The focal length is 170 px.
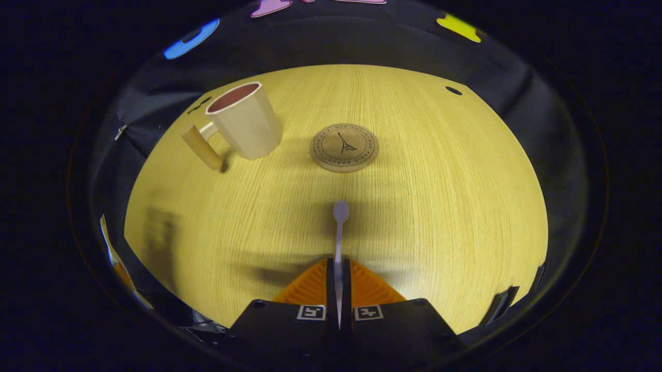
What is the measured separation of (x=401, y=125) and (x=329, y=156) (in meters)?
0.143

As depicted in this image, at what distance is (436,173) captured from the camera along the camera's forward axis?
19.5cm

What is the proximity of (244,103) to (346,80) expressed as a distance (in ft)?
0.979

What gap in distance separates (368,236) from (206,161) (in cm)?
22.3

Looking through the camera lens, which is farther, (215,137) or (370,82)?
(370,82)

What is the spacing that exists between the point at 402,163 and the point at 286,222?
6.62 inches

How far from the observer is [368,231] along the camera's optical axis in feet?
0.554

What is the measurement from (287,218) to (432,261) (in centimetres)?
17.1

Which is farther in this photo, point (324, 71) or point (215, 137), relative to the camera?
point (324, 71)

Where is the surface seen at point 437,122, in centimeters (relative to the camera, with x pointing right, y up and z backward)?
(20.1, 14.9, -24.6)

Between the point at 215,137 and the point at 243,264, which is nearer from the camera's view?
the point at 243,264

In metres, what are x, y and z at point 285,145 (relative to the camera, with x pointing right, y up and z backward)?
(-0.069, 0.077, -0.236)

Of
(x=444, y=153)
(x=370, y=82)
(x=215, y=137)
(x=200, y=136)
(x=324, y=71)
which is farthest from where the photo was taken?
(x=324, y=71)

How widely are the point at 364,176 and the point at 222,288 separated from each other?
24.7 centimetres

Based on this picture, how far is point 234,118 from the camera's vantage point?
0.489 feet

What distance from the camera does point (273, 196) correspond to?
0.198 meters

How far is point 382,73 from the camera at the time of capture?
340mm

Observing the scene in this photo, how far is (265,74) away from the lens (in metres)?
0.400

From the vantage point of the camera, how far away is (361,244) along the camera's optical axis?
0.530 ft

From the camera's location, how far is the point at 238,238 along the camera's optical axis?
0.175 metres

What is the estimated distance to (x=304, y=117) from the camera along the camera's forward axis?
268mm

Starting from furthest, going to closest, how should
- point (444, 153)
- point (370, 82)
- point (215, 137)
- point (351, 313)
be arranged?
point (370, 82) > point (215, 137) > point (444, 153) > point (351, 313)

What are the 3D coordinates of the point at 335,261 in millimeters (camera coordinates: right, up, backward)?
(4, -72, -139)
